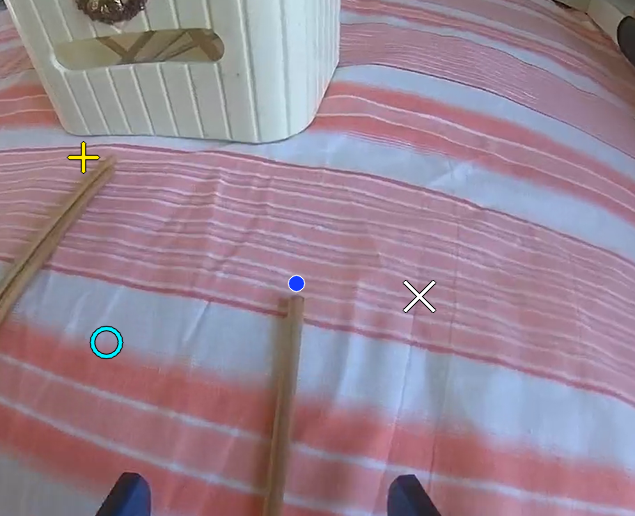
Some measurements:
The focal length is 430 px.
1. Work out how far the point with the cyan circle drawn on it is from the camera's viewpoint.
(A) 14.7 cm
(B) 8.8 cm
(A) 14.7 cm
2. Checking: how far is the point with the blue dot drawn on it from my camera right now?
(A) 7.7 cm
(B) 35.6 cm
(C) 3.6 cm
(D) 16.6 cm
(D) 16.6 cm
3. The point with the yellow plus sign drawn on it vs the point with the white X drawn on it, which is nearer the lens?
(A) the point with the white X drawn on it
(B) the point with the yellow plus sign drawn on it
(A) the point with the white X drawn on it
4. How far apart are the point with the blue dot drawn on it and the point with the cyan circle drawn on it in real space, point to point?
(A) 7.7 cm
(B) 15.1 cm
(A) 7.7 cm
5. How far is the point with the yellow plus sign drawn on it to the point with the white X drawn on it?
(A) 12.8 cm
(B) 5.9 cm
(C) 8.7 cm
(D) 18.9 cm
(D) 18.9 cm
